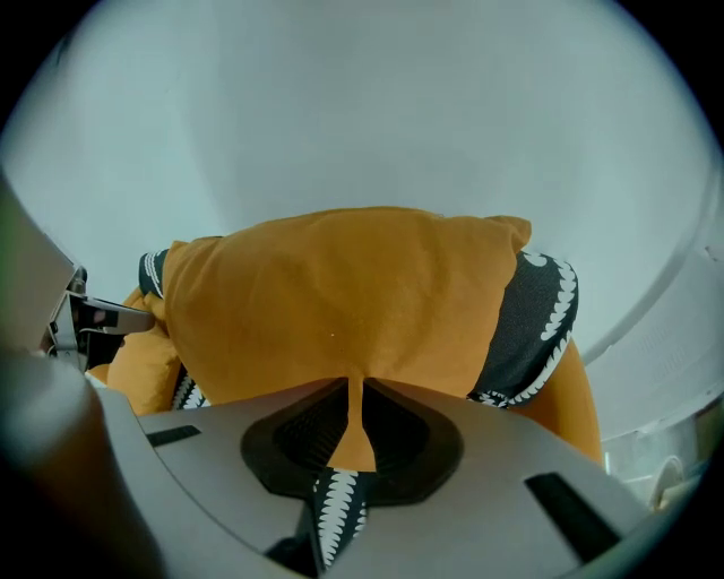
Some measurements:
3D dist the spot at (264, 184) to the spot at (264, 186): 2 millimeters.
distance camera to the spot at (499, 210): 197 millimeters.
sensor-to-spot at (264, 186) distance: 237 millimeters.
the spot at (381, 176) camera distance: 207 millimeters.
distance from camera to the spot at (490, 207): 198 millimeters.
